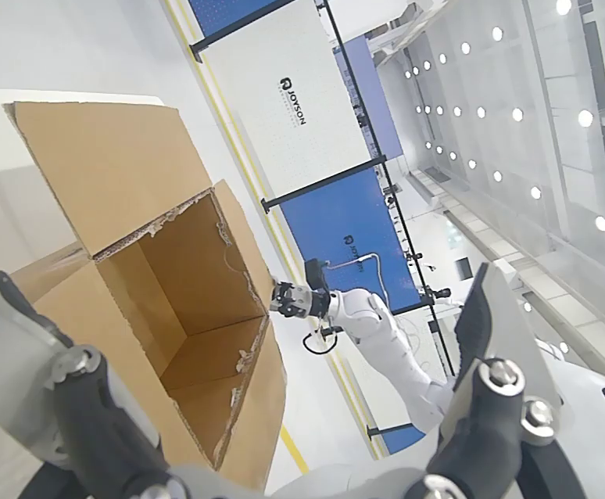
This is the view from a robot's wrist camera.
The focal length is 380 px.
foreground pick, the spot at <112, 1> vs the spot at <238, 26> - The spot at <112, 1>
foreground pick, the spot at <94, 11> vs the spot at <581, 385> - The spot at <581, 385>
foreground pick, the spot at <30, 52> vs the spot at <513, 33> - The spot at <30, 52>
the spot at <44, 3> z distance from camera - 1.53 metres
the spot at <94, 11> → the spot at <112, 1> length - 0.27 metres
